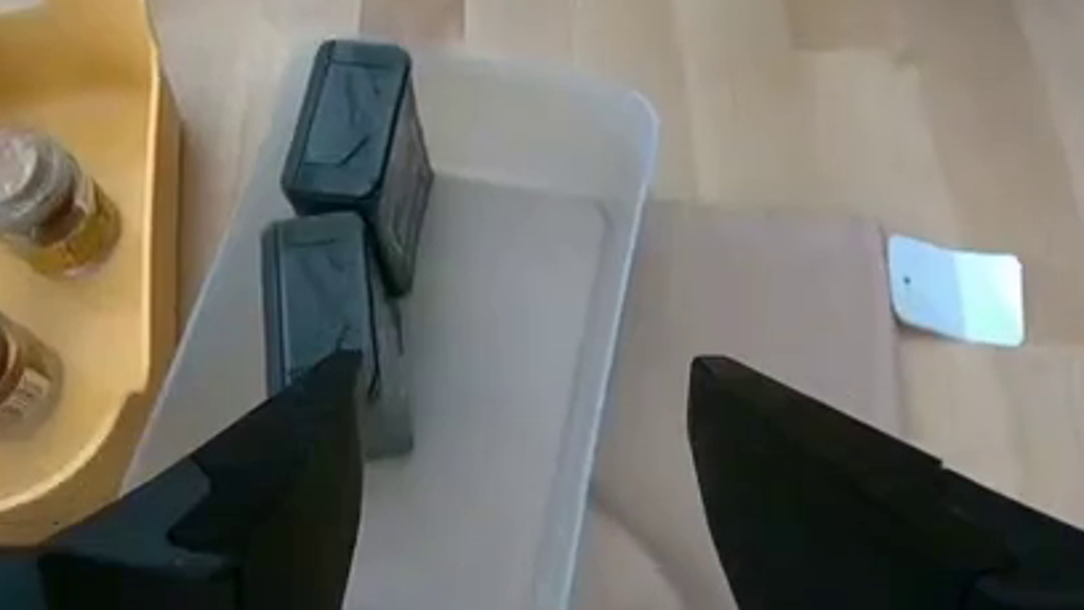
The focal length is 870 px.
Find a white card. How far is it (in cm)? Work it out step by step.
Position in the image: (957, 291)
Edge pixels: (888, 280), (1022, 304)
Span in the image = √((1022 - 888)² + (304 - 280)²) = 136 px
Actual span ≈ 4.7 cm
Depth = focal length · actual span / span in the image = 870 · 4.7 / 136 = 30.1 cm
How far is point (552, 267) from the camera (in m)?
0.33
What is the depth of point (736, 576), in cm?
9.2
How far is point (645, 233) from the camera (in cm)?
33.5
